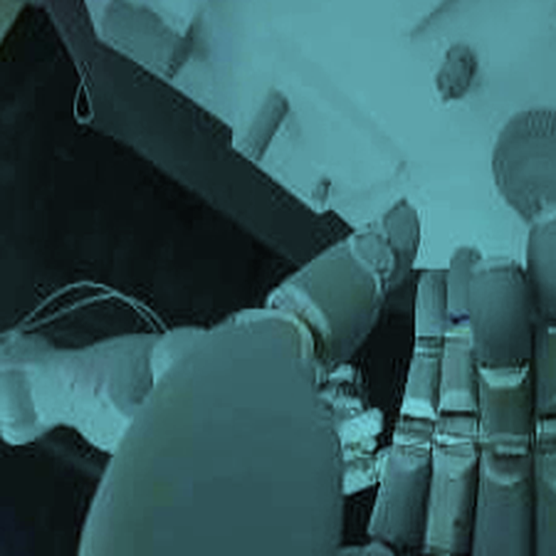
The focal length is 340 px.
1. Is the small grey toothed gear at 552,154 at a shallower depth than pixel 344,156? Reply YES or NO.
YES.
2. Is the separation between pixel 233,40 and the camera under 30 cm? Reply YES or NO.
YES.
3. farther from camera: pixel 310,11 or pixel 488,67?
Pixel 310,11 sits farther back.
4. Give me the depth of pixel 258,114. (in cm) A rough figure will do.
Roughly 20 cm.
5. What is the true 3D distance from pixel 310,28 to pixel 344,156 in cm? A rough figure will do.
I'd say 8 cm.
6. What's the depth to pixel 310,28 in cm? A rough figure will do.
I'd say 16 cm.
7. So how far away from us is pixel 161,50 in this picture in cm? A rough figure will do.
Depth: 21 cm.
